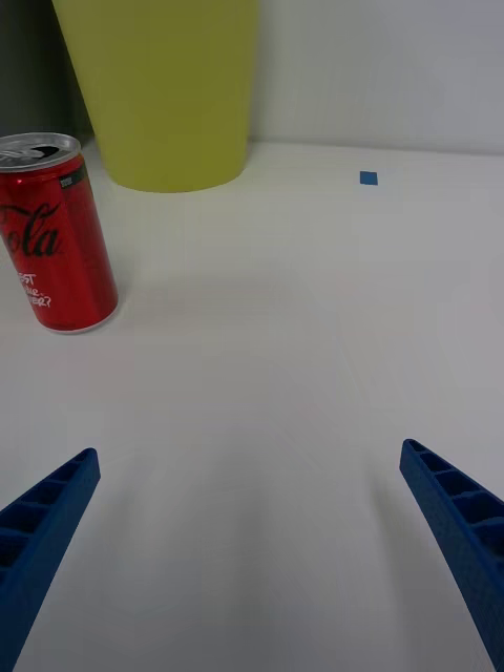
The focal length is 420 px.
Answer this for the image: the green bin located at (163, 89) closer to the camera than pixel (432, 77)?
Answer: yes
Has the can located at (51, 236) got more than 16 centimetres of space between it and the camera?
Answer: yes
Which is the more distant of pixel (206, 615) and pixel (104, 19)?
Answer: pixel (104, 19)
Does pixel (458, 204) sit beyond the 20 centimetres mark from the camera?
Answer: yes
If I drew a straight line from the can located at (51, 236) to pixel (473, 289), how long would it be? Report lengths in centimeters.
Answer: 28.0 centimetres
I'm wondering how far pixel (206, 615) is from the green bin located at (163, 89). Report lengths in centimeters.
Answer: 37.8 centimetres
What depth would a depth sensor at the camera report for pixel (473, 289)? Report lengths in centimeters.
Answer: 29.9 centimetres
